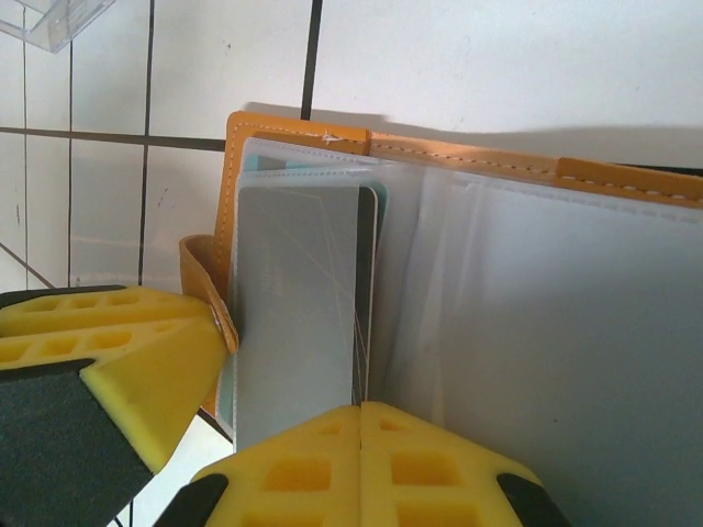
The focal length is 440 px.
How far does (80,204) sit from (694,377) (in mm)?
276

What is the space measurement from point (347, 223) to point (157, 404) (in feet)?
0.22

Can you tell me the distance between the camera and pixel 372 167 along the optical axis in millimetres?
94

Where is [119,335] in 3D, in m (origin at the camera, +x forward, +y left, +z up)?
(0.114, 0.062, -0.018)

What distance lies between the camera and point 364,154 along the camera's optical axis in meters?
0.10

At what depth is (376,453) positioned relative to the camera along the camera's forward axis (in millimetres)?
68

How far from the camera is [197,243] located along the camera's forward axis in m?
0.15

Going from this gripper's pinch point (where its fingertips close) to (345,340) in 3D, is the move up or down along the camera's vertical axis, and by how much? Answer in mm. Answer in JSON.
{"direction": "up", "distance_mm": 18}

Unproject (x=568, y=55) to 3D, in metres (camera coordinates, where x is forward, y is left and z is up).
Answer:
(0.075, -0.038, 0.037)

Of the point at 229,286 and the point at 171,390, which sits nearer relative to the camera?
the point at 171,390

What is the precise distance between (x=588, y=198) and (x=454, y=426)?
0.158ft

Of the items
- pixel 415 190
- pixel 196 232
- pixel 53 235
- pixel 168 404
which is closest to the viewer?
pixel 415 190

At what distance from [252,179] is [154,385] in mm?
60

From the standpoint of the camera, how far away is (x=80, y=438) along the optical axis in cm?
10.0

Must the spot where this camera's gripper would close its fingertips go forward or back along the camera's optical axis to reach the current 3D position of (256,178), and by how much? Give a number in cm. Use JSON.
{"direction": "forward", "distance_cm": 2.6}

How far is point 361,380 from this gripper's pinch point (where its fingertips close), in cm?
1.0

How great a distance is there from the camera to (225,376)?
14.1 centimetres

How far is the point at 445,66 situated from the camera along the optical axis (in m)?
0.09

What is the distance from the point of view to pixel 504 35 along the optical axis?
0.268 feet

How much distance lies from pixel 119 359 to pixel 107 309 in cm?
3.7

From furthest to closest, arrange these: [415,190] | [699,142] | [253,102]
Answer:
[253,102]
[415,190]
[699,142]

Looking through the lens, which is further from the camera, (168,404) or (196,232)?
(196,232)

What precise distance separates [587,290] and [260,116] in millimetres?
100

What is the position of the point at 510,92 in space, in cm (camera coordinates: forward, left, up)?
(8.2, -3.0, 3.3)

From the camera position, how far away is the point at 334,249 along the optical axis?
9.9 centimetres

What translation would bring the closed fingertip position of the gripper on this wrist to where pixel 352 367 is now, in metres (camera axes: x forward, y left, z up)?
(0.004, 0.002, 0.012)
